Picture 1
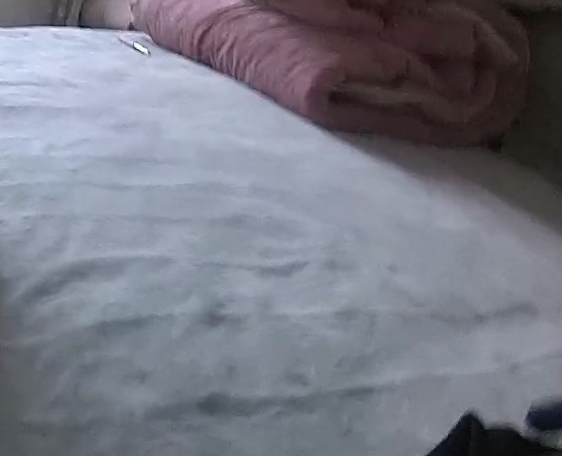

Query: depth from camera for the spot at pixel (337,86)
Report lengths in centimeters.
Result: 84.2 centimetres
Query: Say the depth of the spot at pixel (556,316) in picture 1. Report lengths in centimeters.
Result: 48.3 centimetres
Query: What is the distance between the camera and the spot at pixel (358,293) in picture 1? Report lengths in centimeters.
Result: 39.5 centimetres
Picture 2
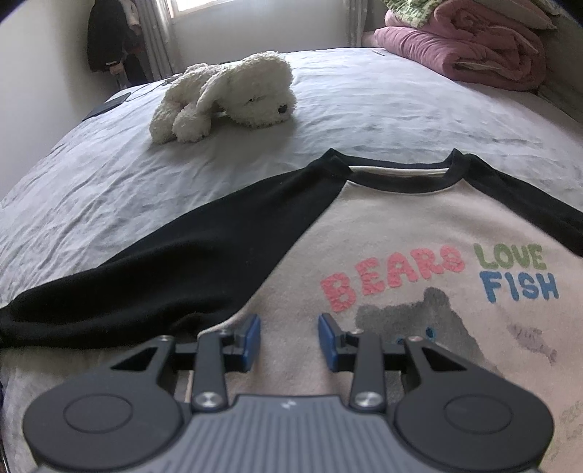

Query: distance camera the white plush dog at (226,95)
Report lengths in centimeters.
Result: 35.8 centimetres
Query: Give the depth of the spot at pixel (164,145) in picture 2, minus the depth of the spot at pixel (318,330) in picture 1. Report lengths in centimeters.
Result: 7.4 centimetres
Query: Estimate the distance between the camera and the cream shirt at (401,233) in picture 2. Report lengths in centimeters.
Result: 20.5 centimetres
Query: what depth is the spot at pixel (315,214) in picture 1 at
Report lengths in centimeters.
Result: 50.8 centimetres
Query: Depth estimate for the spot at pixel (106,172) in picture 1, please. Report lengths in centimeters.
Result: 47.1 centimetres
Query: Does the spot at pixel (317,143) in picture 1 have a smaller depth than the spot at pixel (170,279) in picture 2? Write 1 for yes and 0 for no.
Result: 0
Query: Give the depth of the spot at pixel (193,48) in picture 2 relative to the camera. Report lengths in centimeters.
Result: 170.9 centimetres
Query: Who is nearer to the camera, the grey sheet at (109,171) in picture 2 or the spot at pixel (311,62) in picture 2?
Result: the grey sheet at (109,171) in picture 2
